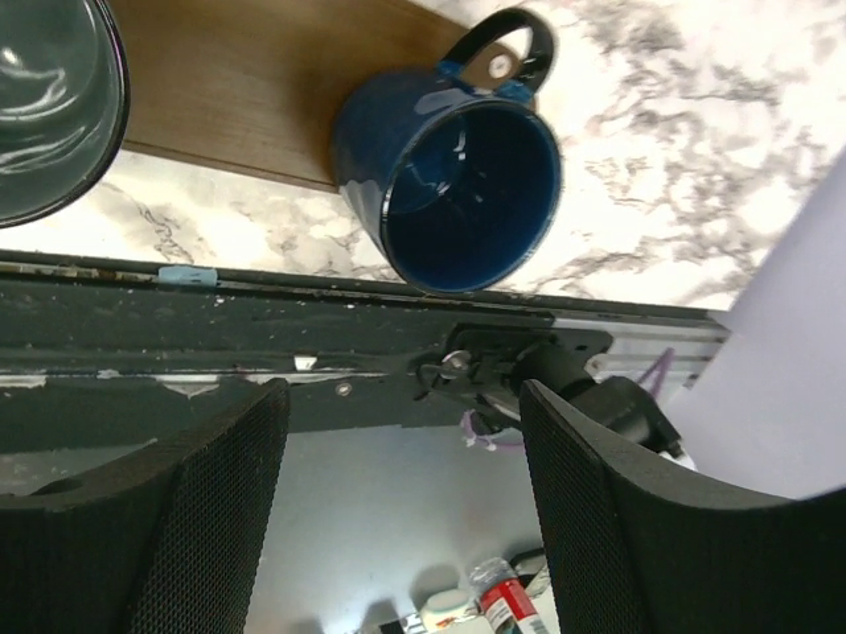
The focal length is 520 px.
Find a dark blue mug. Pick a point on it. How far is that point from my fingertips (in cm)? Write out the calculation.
Where the fingertips would meet: pixel (403, 389), depth ≈ 14.9 cm
Dark blue mug: pixel (447, 165), depth ≈ 29.3 cm
Forward = object depth - fingertip depth = 29.3 - 14.9 = 14.4 cm
Right of the fingertips ≈ 1.8 cm
Down from the fingertips ≈ -10.8 cm
Distance = √(forward² + right² + down²) = √(14.4² + 1.8² + (-10.8)²) = 18.1 cm
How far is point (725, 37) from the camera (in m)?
0.372
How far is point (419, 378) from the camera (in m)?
0.438
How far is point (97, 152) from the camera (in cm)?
15.0
